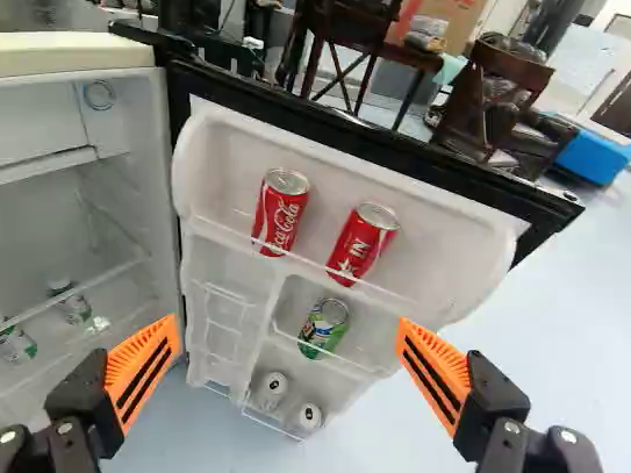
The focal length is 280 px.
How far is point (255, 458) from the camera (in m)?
0.720
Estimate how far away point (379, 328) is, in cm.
45.0
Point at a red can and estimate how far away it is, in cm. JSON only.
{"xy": [370, 228], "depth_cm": 30.4}
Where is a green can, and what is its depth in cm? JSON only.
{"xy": [327, 323], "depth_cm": 43.1}
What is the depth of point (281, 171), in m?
0.335
